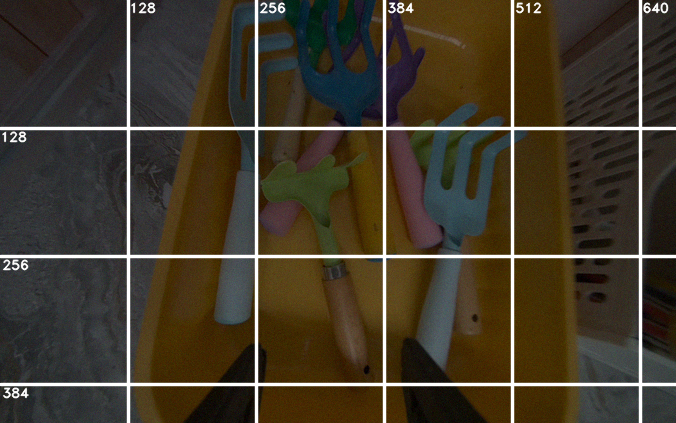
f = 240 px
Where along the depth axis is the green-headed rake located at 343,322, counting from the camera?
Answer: 171mm
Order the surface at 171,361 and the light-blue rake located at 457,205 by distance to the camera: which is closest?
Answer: The surface at 171,361
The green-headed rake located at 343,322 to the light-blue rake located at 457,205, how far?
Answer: 126mm
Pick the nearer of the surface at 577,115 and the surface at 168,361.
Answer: The surface at 168,361
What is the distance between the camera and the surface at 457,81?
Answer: 243mm
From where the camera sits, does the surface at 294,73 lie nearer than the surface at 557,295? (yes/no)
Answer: No
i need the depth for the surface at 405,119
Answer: 232mm
